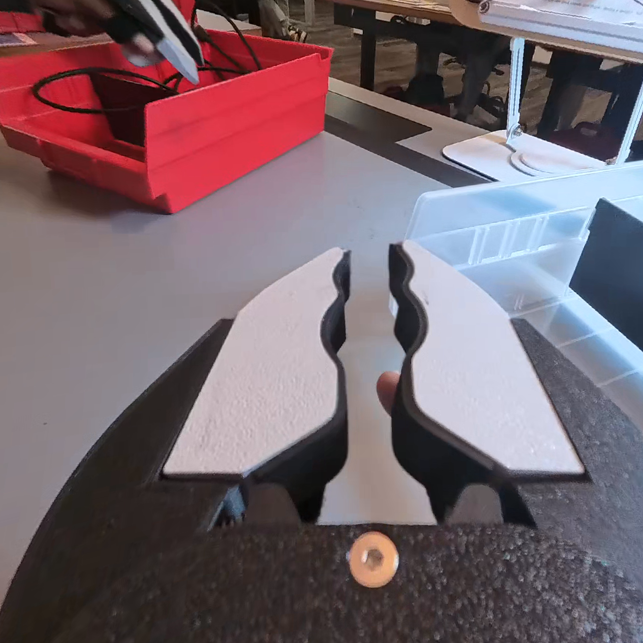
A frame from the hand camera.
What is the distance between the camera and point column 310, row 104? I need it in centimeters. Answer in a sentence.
The estimated depth of point column 310, row 104 from the camera is 48.2cm.
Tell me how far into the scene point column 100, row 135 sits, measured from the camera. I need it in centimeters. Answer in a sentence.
From where the picture was taken, point column 100, row 135 is about 49.1cm away.
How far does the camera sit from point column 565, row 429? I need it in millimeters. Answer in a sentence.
The distance from the camera to point column 565, row 429 is 67mm.
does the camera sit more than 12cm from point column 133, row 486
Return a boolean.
False
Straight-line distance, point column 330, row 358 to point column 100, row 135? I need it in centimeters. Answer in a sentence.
distance from point column 330, row 358 to point column 100, row 135 is roughly 53.0cm
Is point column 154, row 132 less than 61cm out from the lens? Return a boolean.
True
